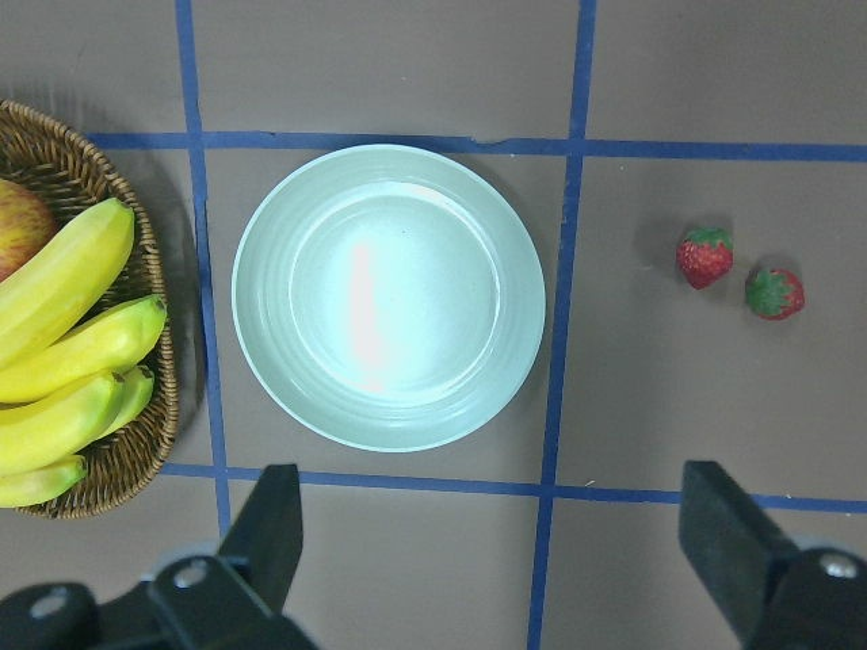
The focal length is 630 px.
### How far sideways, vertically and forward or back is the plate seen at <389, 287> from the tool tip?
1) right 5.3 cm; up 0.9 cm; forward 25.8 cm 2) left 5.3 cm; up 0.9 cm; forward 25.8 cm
2

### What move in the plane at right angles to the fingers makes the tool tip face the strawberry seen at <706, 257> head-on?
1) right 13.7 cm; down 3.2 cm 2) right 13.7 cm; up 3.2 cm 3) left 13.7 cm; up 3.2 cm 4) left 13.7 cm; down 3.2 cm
2

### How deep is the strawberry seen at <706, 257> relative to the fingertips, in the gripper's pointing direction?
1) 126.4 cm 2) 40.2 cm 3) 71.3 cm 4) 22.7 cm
4

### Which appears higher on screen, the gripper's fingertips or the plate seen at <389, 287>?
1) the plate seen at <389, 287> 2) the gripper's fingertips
1

